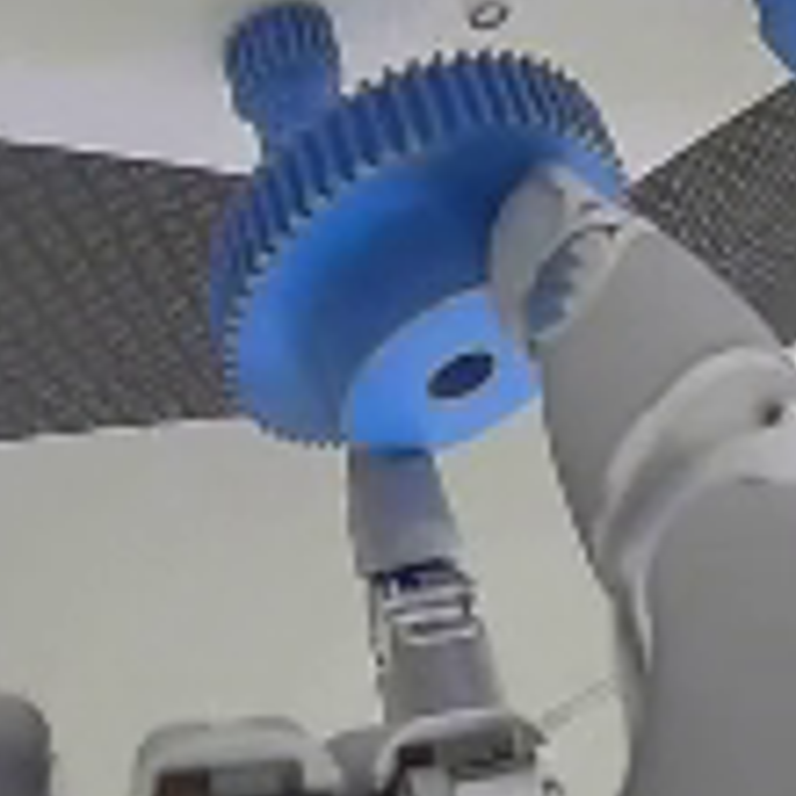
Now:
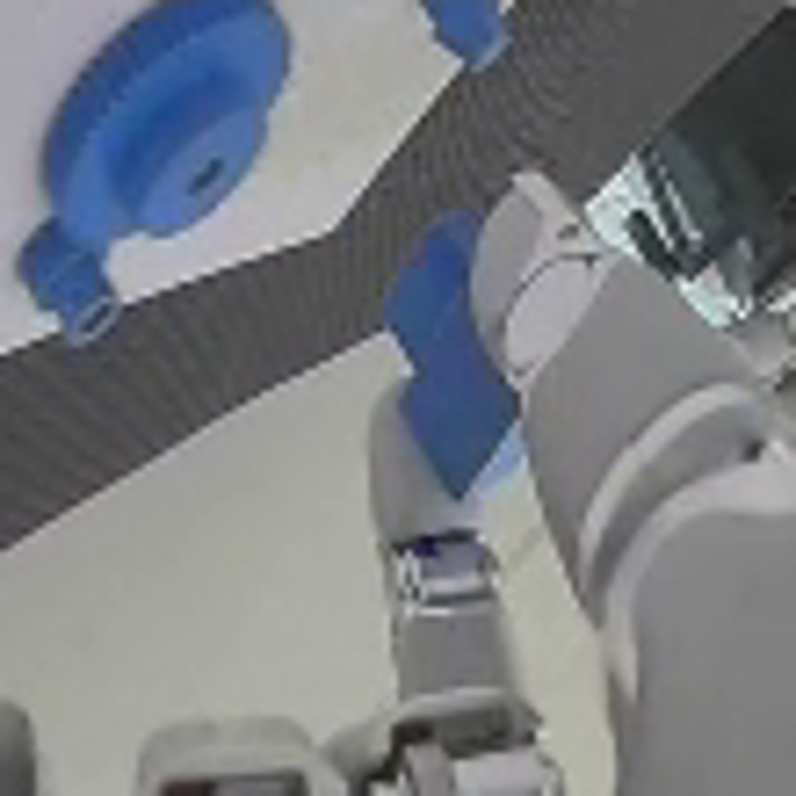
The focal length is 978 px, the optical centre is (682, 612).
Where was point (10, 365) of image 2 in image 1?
[178, 186]
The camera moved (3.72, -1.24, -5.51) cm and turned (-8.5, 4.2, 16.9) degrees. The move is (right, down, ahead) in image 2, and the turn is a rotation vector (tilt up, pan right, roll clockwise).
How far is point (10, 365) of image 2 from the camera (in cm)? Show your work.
Match in image 1: (178, 186)
Lens distortion: too large to triangulate
Estimated depth: about 24.2 cm
